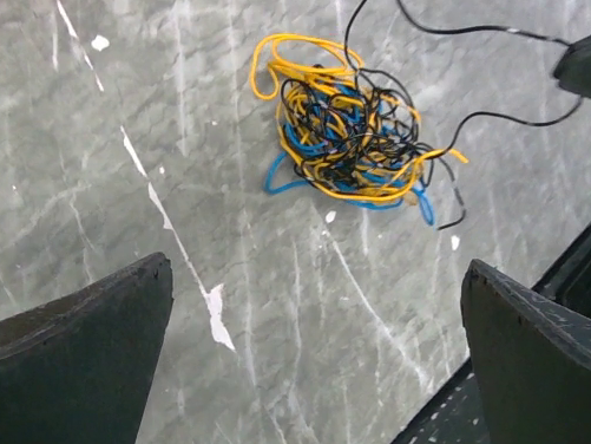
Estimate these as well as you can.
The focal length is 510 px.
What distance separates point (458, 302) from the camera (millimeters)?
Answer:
It's about 339 millimeters away.
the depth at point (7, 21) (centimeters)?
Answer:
Point (7, 21) sits about 21.0 centimeters away.
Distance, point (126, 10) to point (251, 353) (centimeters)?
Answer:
Around 17.2 centimeters, point to point.
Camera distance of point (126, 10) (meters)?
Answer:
Maybe 0.236 meters.
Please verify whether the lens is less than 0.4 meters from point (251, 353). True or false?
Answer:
True
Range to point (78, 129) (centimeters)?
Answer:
Close to 22.1 centimeters.
